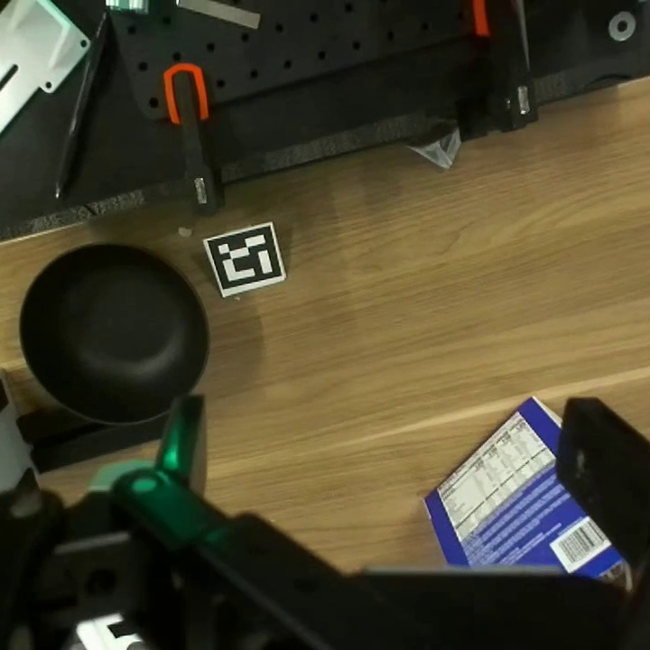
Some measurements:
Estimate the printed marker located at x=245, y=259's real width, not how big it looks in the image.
67mm
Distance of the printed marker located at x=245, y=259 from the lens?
630mm
